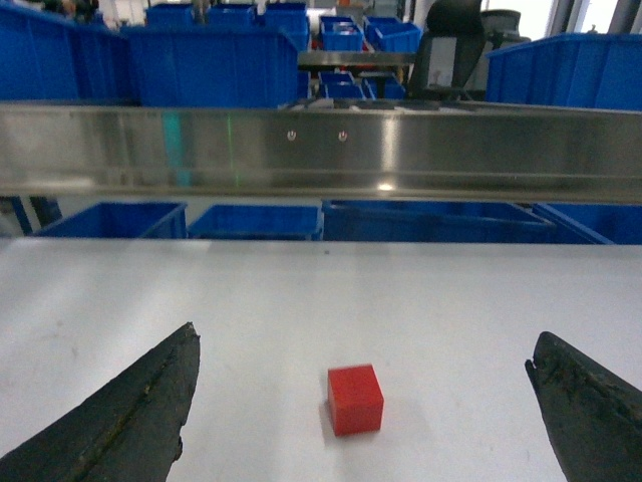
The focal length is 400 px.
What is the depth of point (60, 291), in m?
0.448
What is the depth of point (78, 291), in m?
0.448
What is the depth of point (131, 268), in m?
0.491
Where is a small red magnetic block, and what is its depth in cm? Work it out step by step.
Location: (356, 399)
Endpoints: (351, 366), (360, 433)
Size in pixels = sqrt((360 - 351)^2 + (433 - 366)^2) = 68 px
Actual size: about 4.9 cm
Distance from the camera = focal length * actual size / size in pixels = 400 * 4.9 / 68 = 28.8 cm
